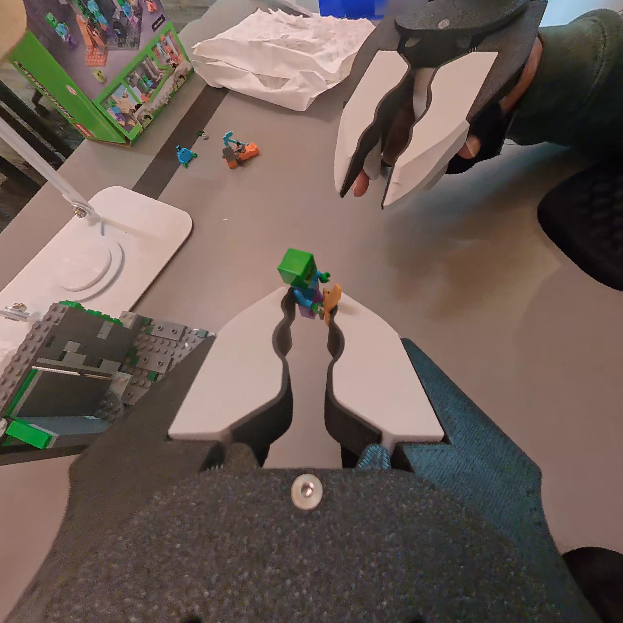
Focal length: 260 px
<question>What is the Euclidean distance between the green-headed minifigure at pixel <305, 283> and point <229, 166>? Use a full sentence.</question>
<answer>The straight-line distance between the green-headed minifigure at pixel <305, 283> and point <229, 166> is 30.0 centimetres.</answer>
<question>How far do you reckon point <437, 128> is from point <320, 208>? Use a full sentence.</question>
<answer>distance from point <437, 128> to point <320, 208> is roughly 17.0 centimetres</answer>
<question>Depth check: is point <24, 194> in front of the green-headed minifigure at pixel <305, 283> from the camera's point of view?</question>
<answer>nope</answer>
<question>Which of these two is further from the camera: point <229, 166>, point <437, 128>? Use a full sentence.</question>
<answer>Checking point <229, 166> against point <437, 128>, the farther from the camera turns out to be point <229, 166>.</answer>
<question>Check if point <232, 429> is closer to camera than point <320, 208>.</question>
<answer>yep</answer>
